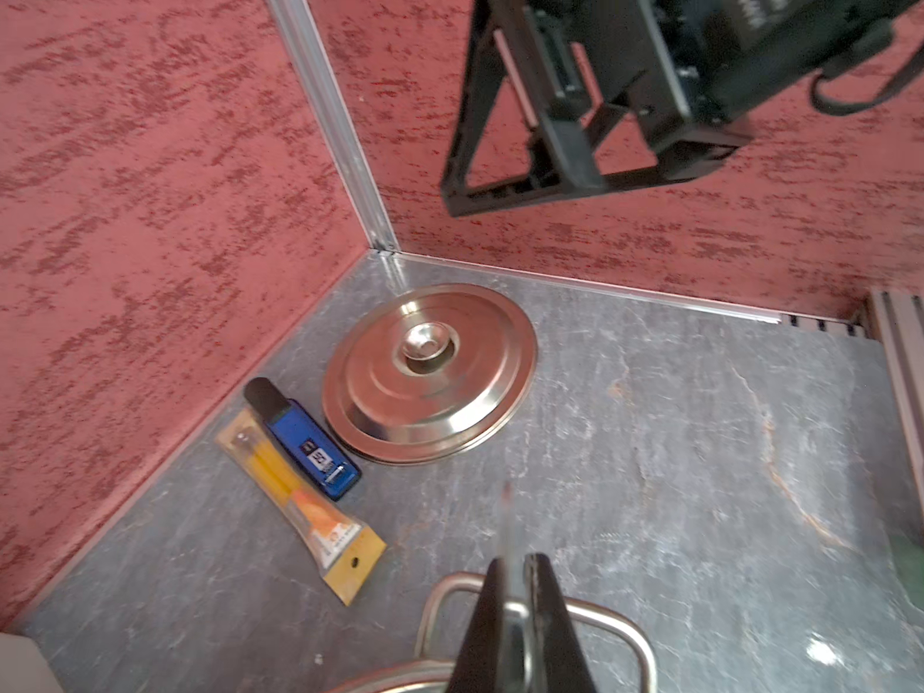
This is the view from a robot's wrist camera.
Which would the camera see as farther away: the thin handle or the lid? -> The lid
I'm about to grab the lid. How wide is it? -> 10.3 inches
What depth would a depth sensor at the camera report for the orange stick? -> 14.6 inches
